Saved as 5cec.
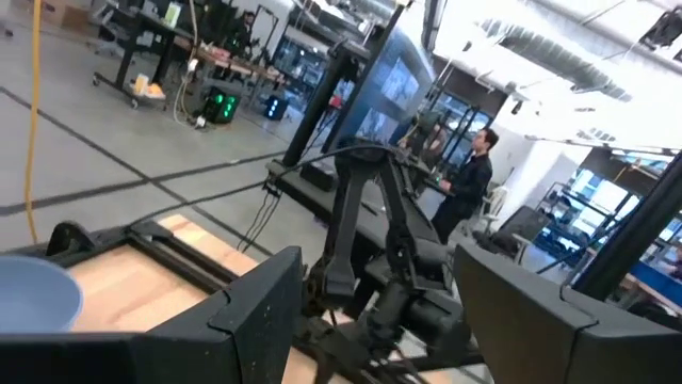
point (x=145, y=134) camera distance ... 3.3m
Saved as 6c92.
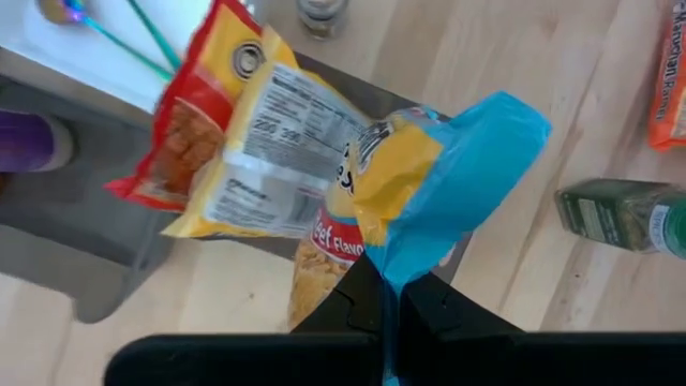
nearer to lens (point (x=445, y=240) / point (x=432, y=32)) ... point (x=445, y=240)
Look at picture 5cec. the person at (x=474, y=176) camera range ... 3.2m
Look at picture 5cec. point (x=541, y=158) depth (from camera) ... 4.5m
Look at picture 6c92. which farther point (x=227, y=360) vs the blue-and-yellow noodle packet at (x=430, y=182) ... the blue-and-yellow noodle packet at (x=430, y=182)
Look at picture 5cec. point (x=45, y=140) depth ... 2.4m
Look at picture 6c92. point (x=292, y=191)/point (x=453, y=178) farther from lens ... point (x=292, y=191)
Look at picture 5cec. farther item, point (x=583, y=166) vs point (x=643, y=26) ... point (x=583, y=166)
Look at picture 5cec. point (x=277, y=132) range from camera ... 5.5m
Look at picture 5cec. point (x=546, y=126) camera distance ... 4.5m
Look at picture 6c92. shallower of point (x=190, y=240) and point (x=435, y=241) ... point (x=435, y=241)
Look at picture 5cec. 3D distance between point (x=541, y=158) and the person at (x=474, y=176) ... 1.9m
